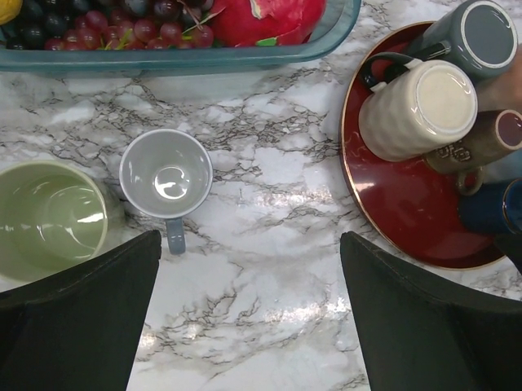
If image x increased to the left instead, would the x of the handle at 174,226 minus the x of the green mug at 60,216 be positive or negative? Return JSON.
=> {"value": "negative"}
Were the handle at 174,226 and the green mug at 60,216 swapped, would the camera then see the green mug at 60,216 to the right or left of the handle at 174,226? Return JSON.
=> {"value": "right"}
